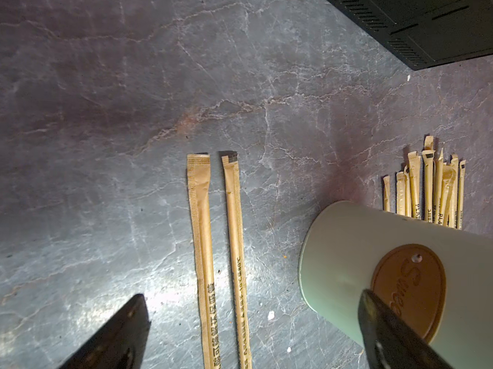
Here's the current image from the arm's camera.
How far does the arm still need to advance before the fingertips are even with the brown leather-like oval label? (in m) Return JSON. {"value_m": 0.040}
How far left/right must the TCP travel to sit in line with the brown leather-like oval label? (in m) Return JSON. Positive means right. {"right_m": 0.094}
